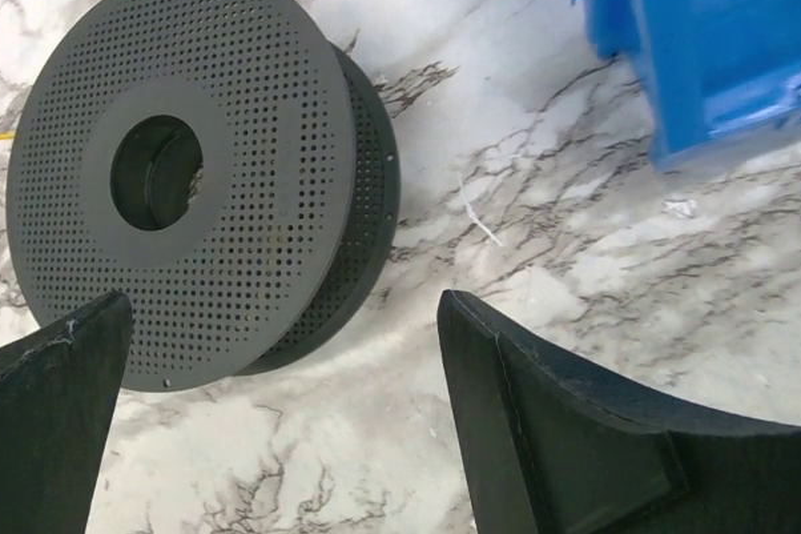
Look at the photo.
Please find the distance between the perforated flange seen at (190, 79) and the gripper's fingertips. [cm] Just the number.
15.1

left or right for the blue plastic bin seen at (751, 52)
right

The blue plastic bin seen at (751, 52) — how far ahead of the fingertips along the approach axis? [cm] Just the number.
11.6

